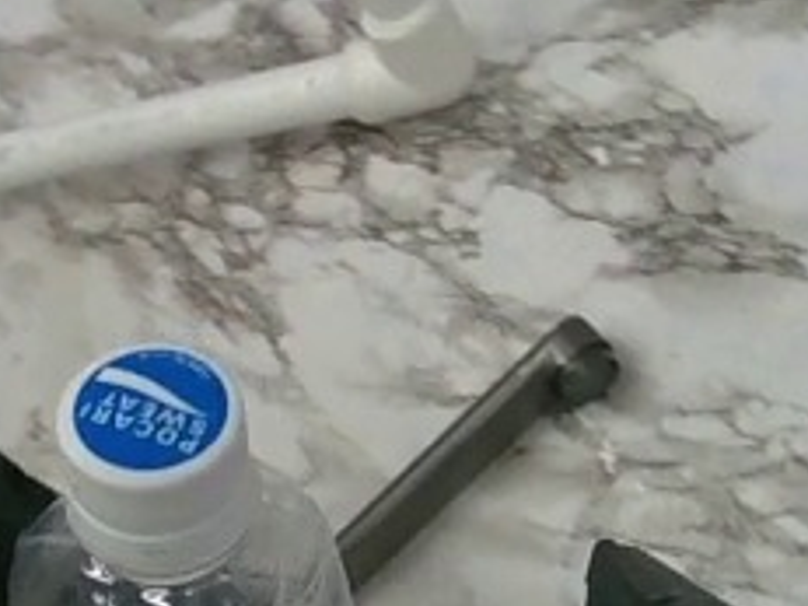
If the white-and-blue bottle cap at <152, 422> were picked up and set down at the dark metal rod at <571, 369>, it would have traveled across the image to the right.
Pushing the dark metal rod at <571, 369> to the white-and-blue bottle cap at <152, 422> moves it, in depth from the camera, closer
